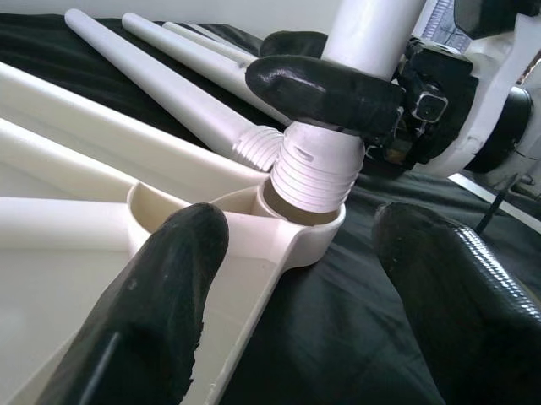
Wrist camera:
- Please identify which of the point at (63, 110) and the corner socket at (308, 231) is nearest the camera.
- the corner socket at (308, 231)
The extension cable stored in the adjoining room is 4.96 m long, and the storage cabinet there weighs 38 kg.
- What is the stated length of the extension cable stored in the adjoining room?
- The extension cable is stated to be 4.96 m long.
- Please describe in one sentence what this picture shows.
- A robotic gripper holds a white tube with a ridged end at the round corner opening of a white plastic tray-like piece, while other white tubes lie on a black cloth behind it.
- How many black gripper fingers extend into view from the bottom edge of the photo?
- Two black gripper fingers extend into view from the bottom edge.
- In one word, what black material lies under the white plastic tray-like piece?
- Cloth
